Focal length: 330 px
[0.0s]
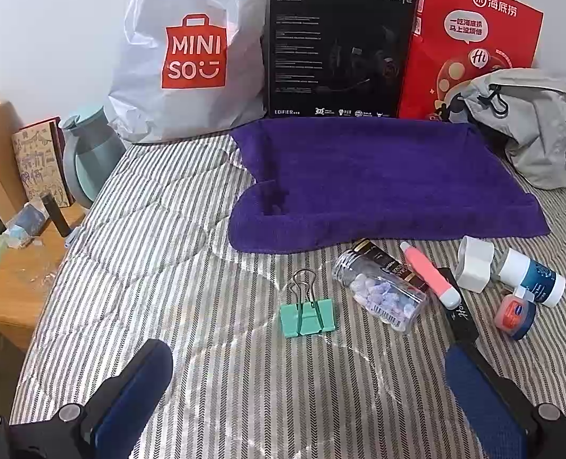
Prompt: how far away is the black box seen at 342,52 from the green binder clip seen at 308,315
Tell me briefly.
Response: Somewhere around 15.0 inches.

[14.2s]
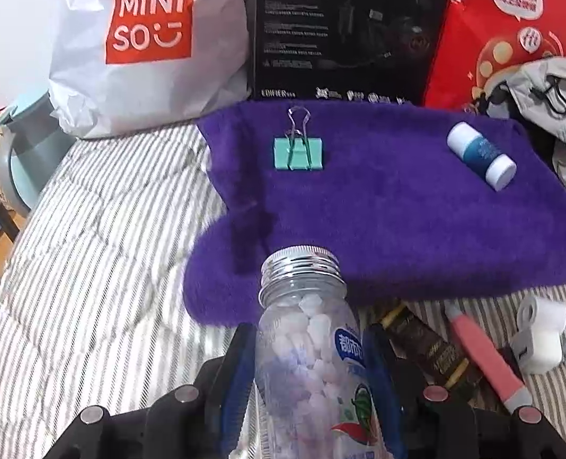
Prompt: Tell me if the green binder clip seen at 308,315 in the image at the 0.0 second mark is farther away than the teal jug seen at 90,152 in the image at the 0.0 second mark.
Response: No.

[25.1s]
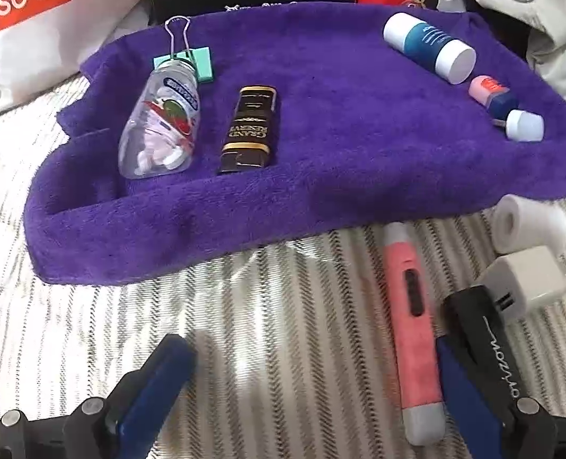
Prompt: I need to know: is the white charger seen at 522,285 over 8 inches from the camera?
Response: No.

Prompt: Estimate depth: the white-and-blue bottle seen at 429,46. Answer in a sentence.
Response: The camera is 7.9 inches from the white-and-blue bottle seen at 429,46.

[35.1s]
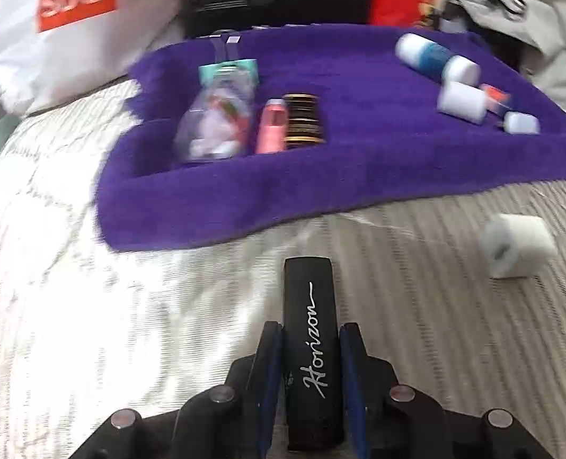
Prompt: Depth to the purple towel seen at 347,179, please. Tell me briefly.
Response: About 5.9 inches from the camera.

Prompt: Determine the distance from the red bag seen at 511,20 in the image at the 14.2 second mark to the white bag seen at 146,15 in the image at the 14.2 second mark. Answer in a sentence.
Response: I'd say 15.0 inches.

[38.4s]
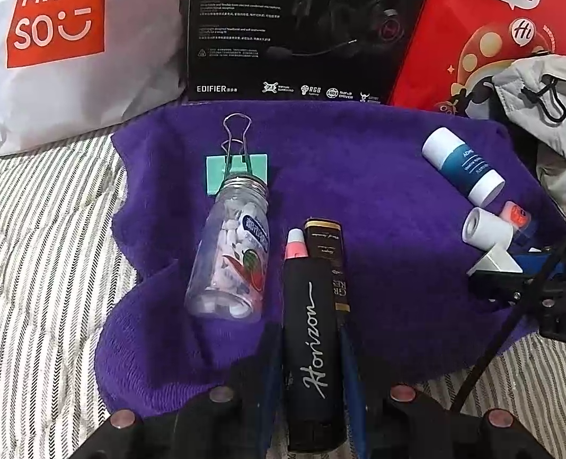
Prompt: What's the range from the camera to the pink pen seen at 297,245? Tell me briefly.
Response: Roughly 7.2 inches.

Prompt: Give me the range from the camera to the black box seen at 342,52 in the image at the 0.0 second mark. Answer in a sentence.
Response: The black box seen at 342,52 in the image at the 0.0 second mark sits about 16.7 inches away.

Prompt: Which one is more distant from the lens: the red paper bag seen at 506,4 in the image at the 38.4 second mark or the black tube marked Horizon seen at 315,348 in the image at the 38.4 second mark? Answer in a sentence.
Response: The farther one is the red paper bag.

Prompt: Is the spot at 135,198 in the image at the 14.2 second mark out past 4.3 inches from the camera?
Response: Yes.

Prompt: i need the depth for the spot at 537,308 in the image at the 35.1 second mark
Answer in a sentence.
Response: The spot at 537,308 in the image at the 35.1 second mark sits about 4.8 inches away.

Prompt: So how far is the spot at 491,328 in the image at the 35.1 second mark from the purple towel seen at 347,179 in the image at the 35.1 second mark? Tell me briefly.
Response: roughly 3.8 inches

